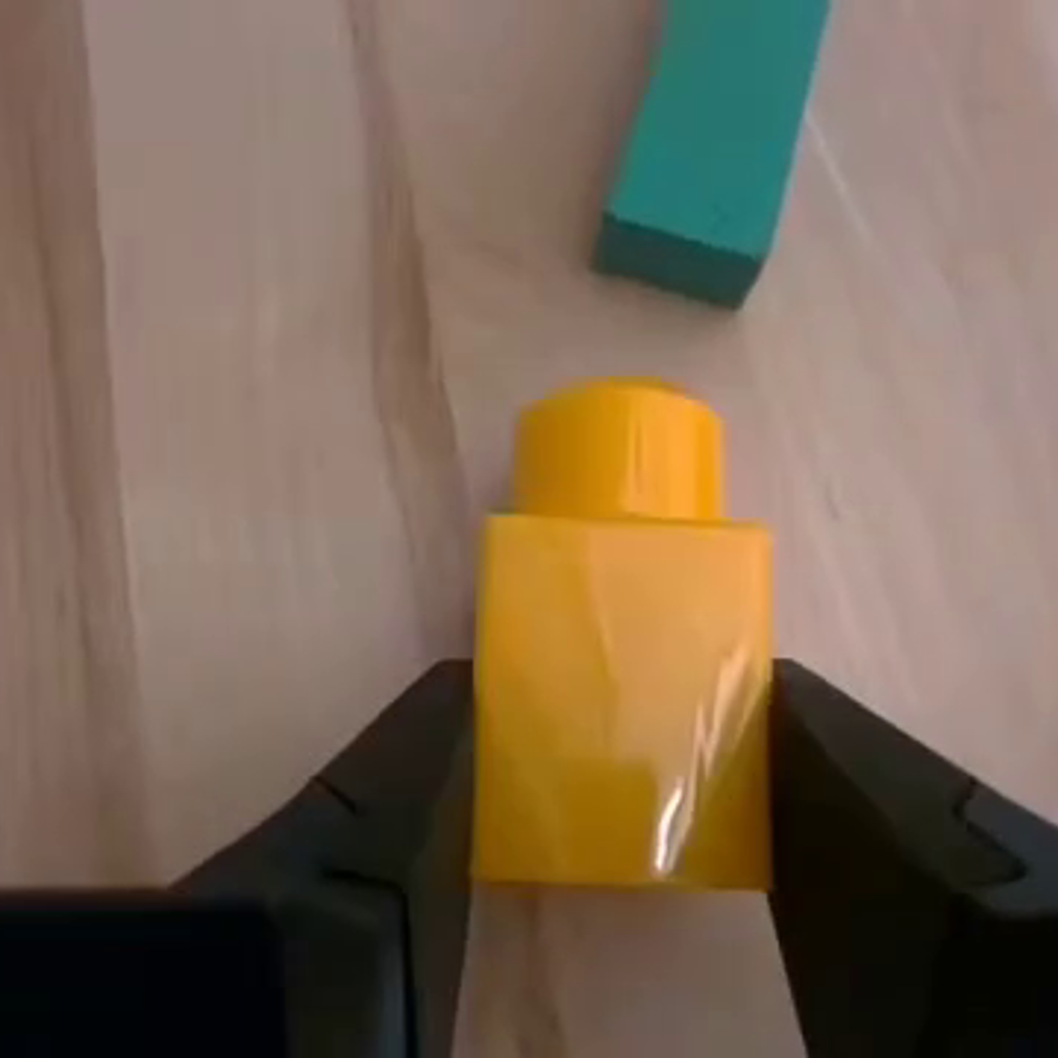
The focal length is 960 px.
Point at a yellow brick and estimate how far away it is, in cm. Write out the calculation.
Pixel: (624, 692)
Edge pixels: (619, 887), (627, 378)
Size in the image = sqrt((627 - 619)**2 + (887 - 378)**2) = 509 px
True size ~ 5.4 cm
Depth = focal length * true size / size in the image = 960 * 5.4 / 509 = 10.2 cm
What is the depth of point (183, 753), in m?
0.122
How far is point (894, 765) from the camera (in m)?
0.077
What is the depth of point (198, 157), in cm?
14.5
